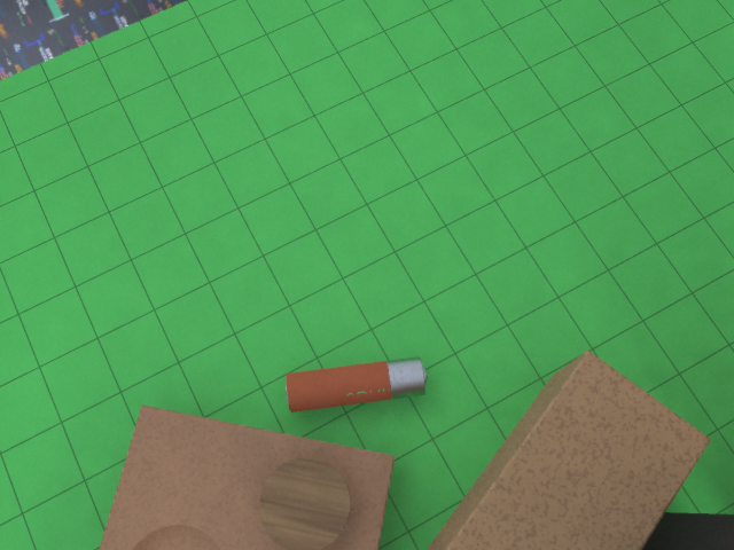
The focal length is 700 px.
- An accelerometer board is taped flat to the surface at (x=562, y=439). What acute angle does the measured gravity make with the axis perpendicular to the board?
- approximately 0°
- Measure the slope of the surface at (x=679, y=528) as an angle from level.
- approximately 90°
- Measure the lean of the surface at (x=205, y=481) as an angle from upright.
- approximately 90°
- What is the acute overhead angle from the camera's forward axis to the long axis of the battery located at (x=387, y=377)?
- approximately 83°
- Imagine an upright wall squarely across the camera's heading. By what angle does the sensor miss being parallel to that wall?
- approximately 72°
